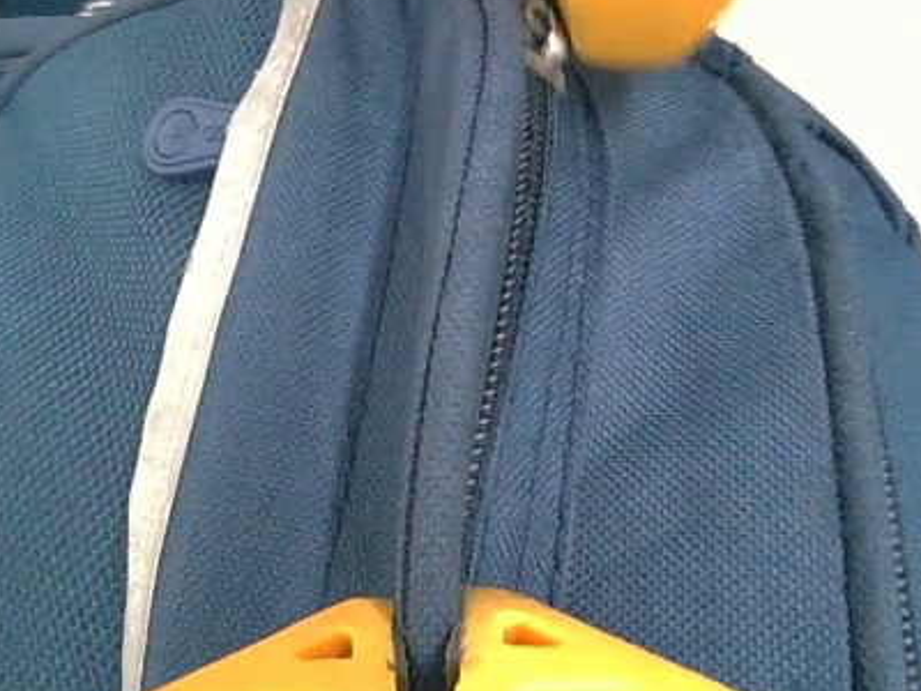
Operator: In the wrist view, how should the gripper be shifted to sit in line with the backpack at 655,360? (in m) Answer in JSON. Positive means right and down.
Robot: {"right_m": 0.03, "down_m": -0.02}
